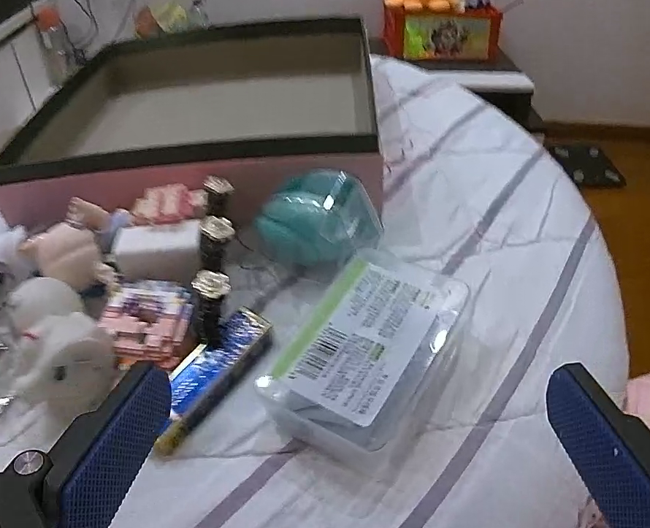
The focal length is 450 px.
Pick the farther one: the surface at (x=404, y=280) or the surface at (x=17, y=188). The surface at (x=17, y=188).
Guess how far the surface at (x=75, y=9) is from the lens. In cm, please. 112.9 centimetres.
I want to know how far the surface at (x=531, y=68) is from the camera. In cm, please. 136.3 centimetres.
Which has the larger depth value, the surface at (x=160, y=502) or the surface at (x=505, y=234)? The surface at (x=505, y=234).
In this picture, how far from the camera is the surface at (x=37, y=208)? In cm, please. 26.6 centimetres.
